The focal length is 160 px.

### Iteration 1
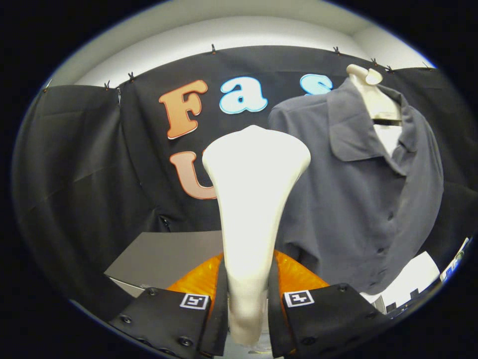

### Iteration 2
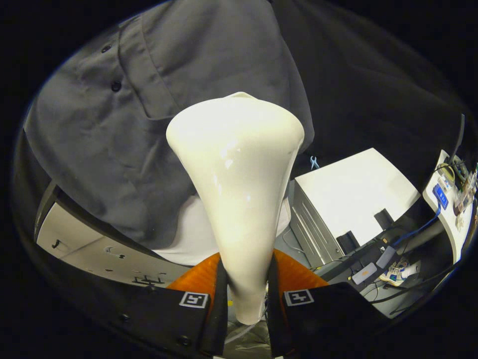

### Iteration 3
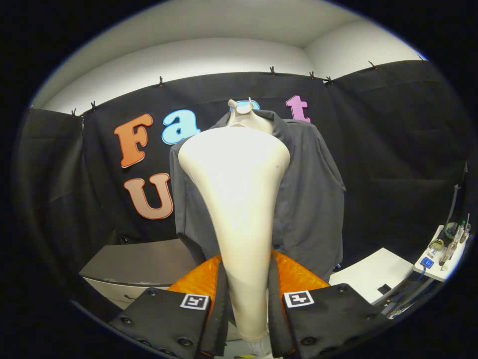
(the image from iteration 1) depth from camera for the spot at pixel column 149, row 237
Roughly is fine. 0.53 meters.
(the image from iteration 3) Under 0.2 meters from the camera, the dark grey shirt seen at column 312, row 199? No.
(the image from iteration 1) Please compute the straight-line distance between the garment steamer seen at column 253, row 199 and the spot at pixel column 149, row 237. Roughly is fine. 0.62 meters.
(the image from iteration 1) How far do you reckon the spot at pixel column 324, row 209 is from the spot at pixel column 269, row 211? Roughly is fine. 0.16 meters.
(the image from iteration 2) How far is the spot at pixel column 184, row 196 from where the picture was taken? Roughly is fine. 0.24 meters.
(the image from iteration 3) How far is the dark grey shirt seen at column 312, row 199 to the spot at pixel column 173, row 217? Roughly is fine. 0.93 meters.
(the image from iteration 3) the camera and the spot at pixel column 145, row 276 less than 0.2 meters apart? No.
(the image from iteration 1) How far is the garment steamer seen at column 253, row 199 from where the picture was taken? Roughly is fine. 0.11 meters.
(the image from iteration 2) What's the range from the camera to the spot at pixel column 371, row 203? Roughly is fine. 0.46 meters.
